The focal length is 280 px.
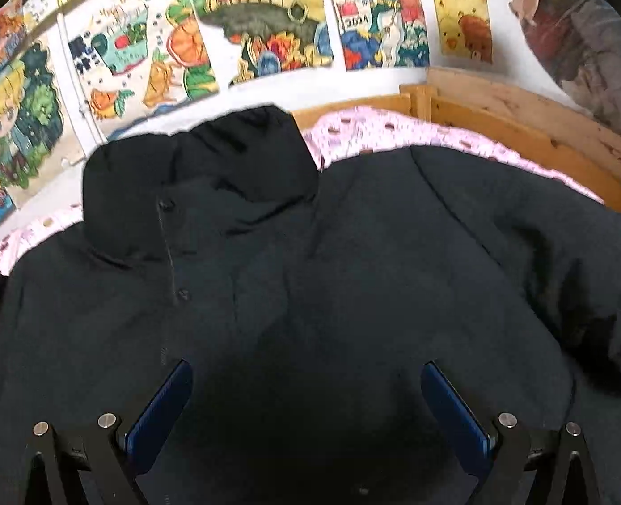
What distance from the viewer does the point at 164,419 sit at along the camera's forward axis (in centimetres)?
7.3

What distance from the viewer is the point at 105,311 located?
0.574ft

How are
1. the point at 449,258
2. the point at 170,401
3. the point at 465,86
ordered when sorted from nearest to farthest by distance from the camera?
the point at 170,401 → the point at 449,258 → the point at 465,86

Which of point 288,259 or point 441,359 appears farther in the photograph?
point 288,259

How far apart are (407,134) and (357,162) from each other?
0.122m

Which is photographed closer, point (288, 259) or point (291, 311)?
point (291, 311)

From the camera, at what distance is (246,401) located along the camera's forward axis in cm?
13.3

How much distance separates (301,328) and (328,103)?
498mm

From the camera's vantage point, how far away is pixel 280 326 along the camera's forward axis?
0.168 m

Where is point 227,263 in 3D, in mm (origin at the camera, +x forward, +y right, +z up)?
(223, -69, -9)

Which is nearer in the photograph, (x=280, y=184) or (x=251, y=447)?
(x=251, y=447)

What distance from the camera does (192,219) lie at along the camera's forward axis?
0.235 m

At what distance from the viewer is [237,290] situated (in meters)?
0.201

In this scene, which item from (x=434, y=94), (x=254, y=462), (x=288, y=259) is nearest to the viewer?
(x=254, y=462)

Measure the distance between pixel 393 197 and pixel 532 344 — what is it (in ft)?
0.484

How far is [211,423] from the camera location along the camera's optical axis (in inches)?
4.86

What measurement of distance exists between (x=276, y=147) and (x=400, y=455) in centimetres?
23.0

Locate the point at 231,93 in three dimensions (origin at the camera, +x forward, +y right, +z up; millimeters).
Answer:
(473, -154, 324)

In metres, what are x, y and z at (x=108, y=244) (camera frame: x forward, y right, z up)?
(0.206, -0.186, 0.013)

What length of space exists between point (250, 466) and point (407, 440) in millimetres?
77

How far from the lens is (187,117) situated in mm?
467

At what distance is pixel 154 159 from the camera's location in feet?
0.730

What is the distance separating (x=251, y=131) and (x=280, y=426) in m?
0.229
